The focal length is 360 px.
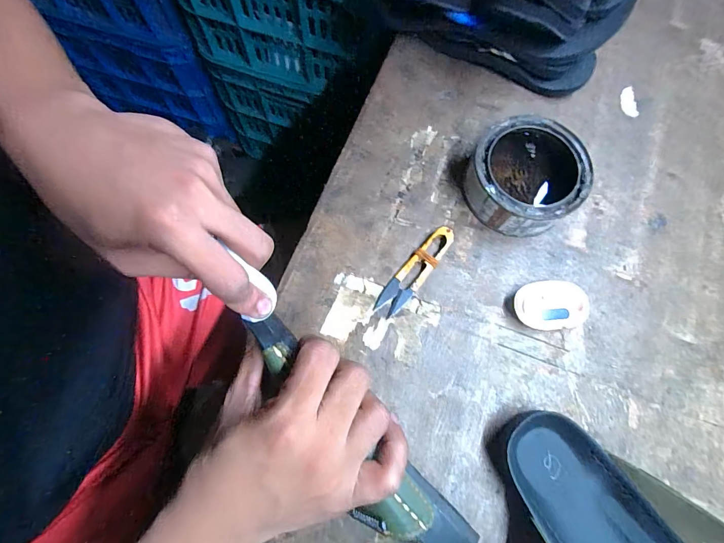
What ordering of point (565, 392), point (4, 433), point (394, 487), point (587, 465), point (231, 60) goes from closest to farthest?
1. point (394, 487)
2. point (587, 465)
3. point (565, 392)
4. point (4, 433)
5. point (231, 60)

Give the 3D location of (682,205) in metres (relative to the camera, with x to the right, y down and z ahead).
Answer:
(0.321, -0.066, 0.358)

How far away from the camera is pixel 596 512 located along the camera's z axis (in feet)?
0.886

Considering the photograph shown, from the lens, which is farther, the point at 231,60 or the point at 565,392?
the point at 231,60

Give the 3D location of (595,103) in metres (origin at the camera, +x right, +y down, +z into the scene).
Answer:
(0.254, -0.183, 0.389)

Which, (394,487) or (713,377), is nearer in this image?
(394,487)

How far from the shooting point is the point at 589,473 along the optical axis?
278 mm

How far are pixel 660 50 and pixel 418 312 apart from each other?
422 mm

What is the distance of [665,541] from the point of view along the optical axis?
26.0 cm

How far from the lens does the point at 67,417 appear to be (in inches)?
14.84

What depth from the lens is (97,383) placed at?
39.8cm

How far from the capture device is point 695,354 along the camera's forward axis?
0.318 metres

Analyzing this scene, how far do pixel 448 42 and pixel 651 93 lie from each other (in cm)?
23.2

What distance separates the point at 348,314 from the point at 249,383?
12.1 centimetres

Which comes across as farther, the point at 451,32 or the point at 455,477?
the point at 451,32

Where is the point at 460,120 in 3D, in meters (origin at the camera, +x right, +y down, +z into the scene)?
(0.105, -0.161, 0.382)

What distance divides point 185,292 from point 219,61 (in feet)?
1.454

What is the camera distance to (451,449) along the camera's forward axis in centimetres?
29.2

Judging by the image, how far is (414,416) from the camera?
299mm

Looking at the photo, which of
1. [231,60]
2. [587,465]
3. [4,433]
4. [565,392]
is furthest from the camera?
[231,60]

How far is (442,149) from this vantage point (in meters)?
0.372

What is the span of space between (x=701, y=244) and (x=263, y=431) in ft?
1.403

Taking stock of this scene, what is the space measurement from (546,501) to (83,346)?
0.473 metres
